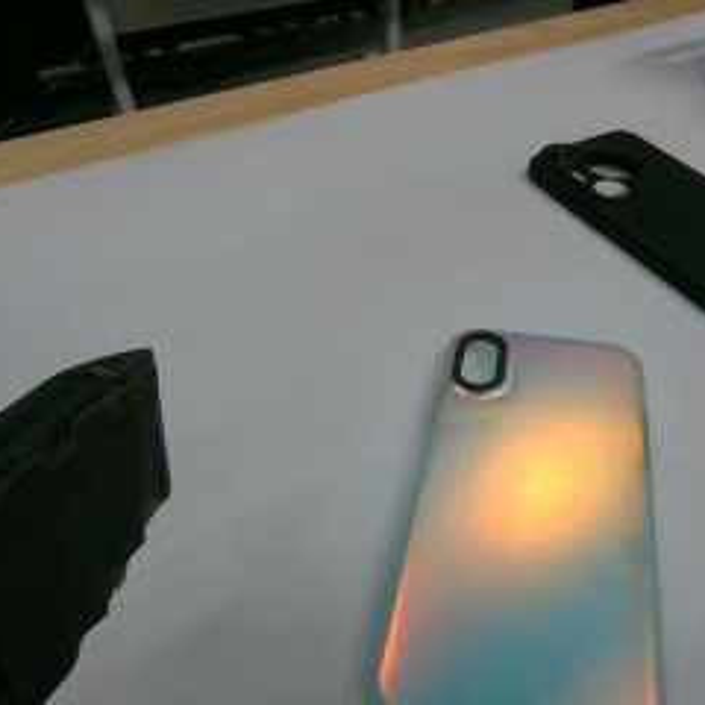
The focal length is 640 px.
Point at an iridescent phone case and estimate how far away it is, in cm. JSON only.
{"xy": [527, 594], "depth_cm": 18.0}
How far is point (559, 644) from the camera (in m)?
0.171
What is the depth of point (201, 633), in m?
0.179
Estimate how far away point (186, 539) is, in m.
0.199
